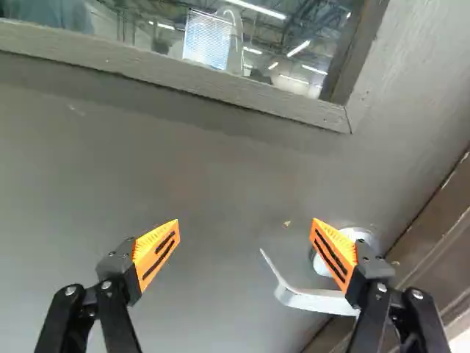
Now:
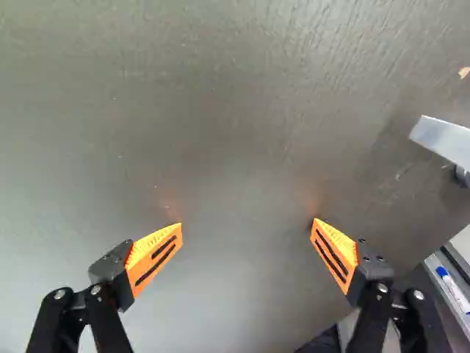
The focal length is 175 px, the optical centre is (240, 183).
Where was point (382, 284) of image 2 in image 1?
on the gripper
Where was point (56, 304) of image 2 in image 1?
on the gripper
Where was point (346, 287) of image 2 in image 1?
on the gripper
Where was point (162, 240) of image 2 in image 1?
[163, 235]
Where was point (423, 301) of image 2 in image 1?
on the gripper
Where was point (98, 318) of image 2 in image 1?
on the gripper
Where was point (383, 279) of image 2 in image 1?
on the gripper
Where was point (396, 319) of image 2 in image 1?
on the gripper
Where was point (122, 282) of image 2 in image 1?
on the gripper
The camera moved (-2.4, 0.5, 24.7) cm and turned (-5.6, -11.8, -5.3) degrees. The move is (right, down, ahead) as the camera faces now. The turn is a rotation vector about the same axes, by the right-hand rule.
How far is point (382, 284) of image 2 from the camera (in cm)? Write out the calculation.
Same point in image 1: it moves with the camera, so can't triangulate
Depth ~ 10.8 cm
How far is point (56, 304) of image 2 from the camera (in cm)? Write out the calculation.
Same point in image 1: it moves with the camera, so can't triangulate
Depth ~ 8.9 cm
